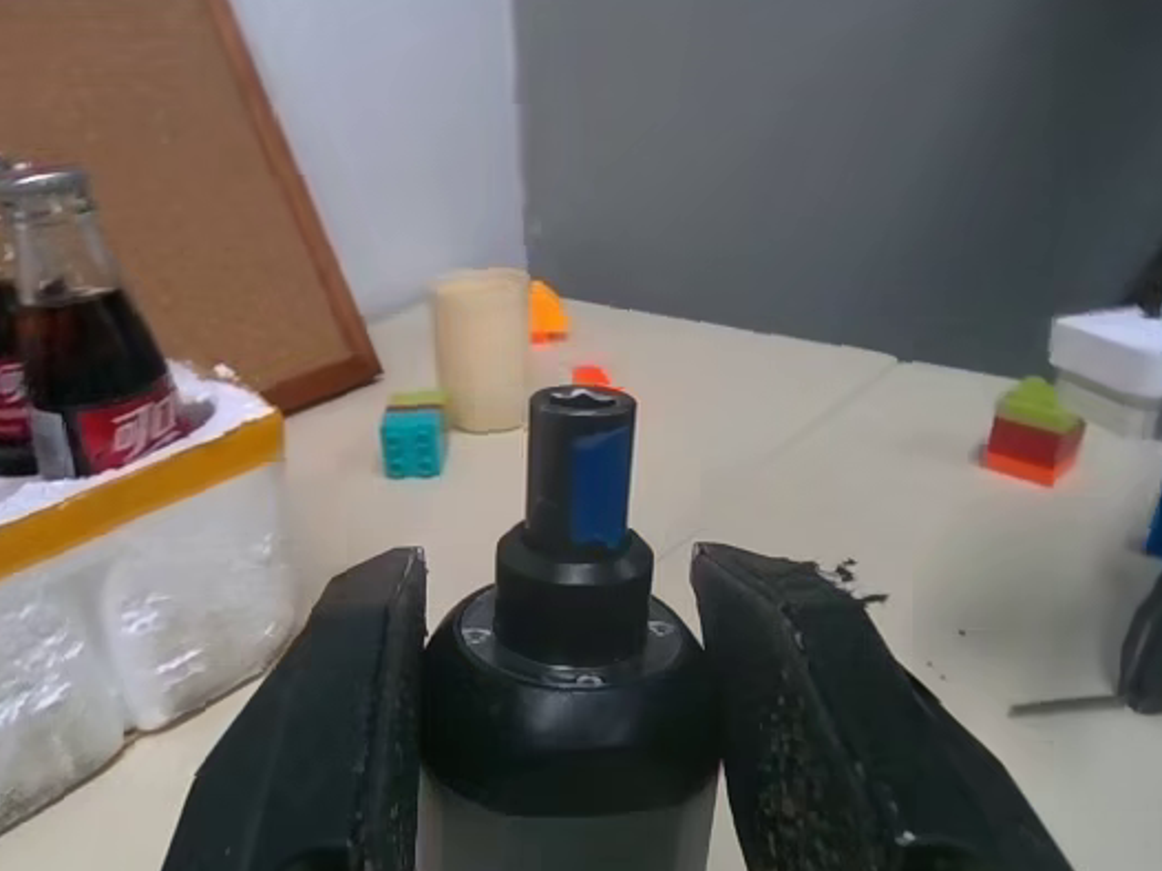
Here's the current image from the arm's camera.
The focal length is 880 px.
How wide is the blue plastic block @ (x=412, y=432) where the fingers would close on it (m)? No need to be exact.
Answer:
0.03 m
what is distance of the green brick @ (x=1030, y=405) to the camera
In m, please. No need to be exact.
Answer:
0.42 m
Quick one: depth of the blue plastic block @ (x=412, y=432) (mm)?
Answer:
471 mm
